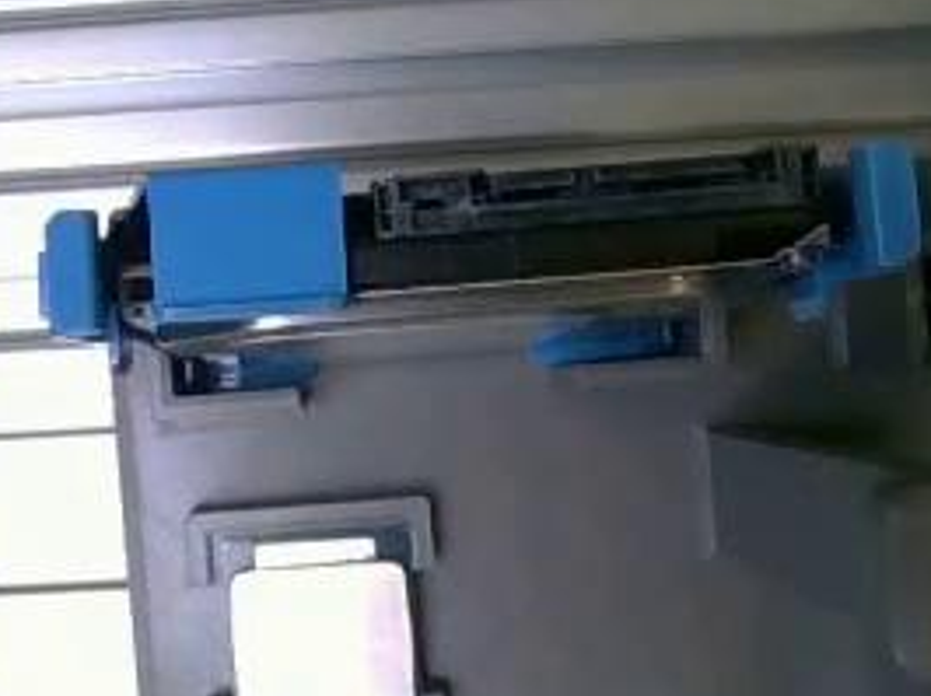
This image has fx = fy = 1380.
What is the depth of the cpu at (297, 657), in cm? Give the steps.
True size ≈ 4.3 cm
Endpoints: (232, 663), (414, 647)
Size in pixels = sqrt((414 - 232)^2 + (663 - 647)^2) = 183 px
Depth = focal length * true size / size in pixels = 1380 * 4.3 / 183 = 32.4 cm
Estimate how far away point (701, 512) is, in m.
0.332
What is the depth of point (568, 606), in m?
0.334
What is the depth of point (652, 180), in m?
0.185
